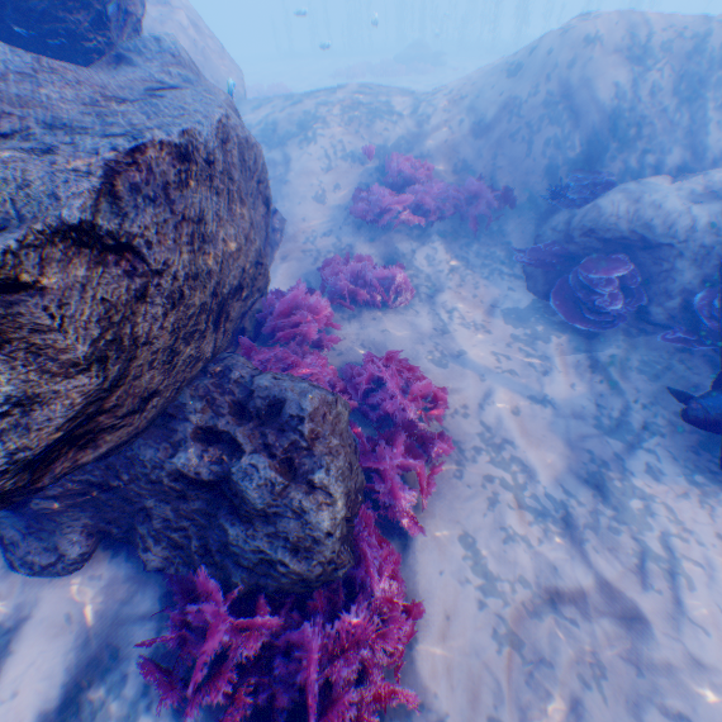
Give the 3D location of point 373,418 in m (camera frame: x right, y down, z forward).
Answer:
(0.16, 0.71, 5.07)

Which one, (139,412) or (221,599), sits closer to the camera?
(139,412)

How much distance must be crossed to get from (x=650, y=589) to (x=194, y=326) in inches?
195

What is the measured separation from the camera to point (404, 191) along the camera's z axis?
28.5ft

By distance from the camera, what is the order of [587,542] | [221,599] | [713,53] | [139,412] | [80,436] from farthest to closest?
[713,53] → [587,542] → [221,599] → [139,412] → [80,436]

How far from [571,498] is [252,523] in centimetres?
360

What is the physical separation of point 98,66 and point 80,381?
544 cm

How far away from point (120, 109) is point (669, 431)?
7.38 m

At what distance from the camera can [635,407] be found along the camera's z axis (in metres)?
5.66

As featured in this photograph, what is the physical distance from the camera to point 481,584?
3957 mm

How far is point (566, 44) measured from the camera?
8621 mm

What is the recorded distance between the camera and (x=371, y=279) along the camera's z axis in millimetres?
7063

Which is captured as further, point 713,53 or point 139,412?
point 713,53

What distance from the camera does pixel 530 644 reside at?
3617 mm

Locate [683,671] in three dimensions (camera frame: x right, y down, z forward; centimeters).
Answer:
(277, 267, 351)

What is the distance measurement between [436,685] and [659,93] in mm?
10968

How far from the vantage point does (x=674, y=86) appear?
7980 millimetres

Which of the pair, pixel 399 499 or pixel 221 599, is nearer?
pixel 221 599

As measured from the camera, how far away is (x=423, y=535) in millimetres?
4271

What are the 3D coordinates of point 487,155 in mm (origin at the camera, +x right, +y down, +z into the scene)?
(2966, -4844, 9273)

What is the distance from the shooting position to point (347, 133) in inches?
395

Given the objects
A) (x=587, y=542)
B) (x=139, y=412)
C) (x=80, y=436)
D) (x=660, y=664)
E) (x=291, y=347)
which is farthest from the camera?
(x=291, y=347)

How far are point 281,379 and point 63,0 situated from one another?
18.3 ft
